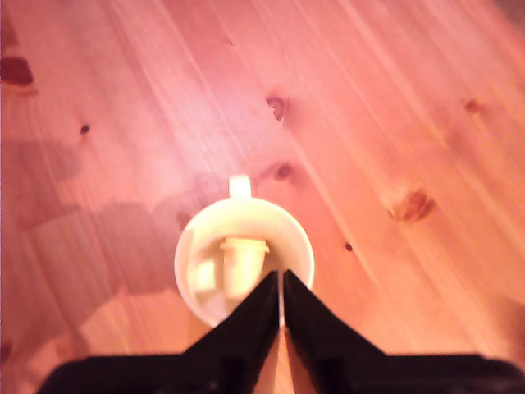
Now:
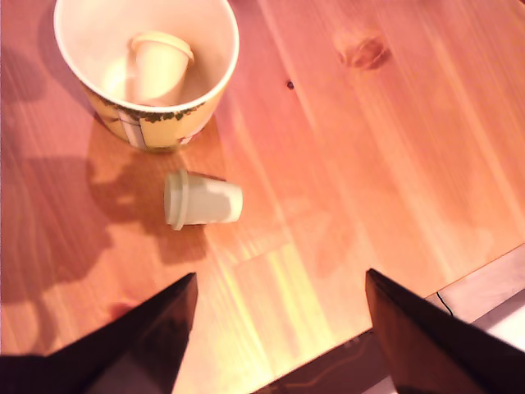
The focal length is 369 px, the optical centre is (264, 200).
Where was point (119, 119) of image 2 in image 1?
hidden
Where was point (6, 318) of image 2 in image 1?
out of view
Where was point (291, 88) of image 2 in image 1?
[350, 249]
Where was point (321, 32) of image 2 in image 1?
[368, 194]
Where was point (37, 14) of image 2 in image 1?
[139, 223]
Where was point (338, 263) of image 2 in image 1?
out of view
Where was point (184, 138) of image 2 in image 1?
hidden
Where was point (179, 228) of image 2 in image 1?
out of view
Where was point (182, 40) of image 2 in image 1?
[260, 241]
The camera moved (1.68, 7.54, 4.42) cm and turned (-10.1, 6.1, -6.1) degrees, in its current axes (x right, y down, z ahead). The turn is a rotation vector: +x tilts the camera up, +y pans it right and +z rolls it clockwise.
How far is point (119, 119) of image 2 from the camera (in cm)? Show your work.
Same point in image 1: hidden, so can't triangulate
Depth by eye ≈ 18.6 cm
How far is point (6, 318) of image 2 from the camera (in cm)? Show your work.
Same point in image 1: out of view, so can't triangulate
Depth by eye ≈ 20.5 cm
